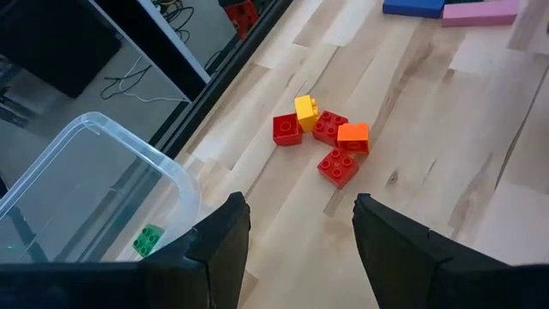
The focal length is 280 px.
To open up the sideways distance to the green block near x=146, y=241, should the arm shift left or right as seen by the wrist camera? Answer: right
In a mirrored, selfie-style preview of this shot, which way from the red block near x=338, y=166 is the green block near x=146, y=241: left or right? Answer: right
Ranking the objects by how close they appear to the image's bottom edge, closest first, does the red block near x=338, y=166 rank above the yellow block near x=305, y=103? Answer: yes
